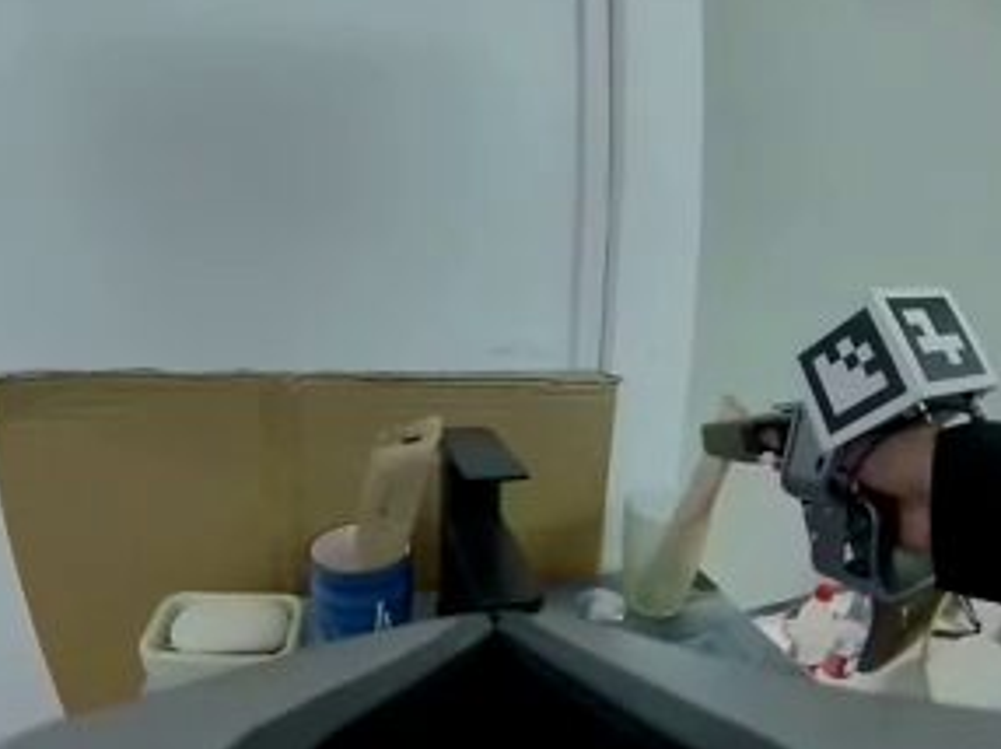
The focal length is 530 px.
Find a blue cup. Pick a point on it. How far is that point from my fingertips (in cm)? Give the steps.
Where the fingertips would meet: at (523, 607), depth ≈ 11.0 cm
Blue cup: at (369, 600), depth ≈ 34.0 cm
Ahead = object depth - fingertip depth = 34.0 - 11.0 = 23.0 cm
Right of the fingertips ≈ -8.9 cm
Down from the fingertips ≈ 10.9 cm
Distance = sqrt(ahead^2 + right^2 + down^2) = sqrt(23.0^2 + (-8.9)^2 + 10.9^2) = 27.0 cm
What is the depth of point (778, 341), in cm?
73.9
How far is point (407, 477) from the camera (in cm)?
31.6
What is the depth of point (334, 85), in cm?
43.6
